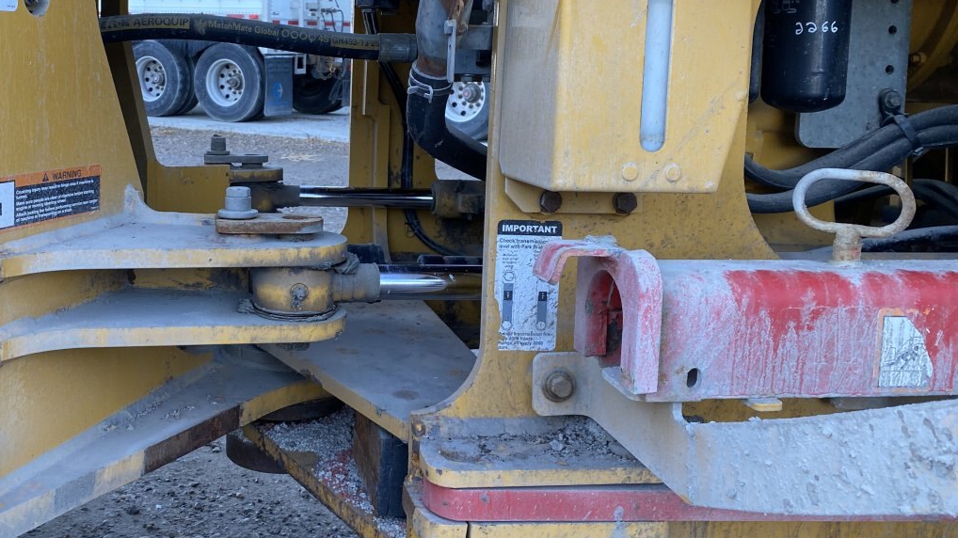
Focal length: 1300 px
State how much farther from the camera the chrome cylinder rod at (428,282) is than the spot at pixel (120,189). No need to be exact.
Answer:
0.3 m
So how far away from us is the black filter canister at (809,29) in this picture? No need to be exact.
Answer:
1.5 m
Tell me the distance between the camera and the spot at pixel (103,136). No need to be exact.
Answer:
1.5 m
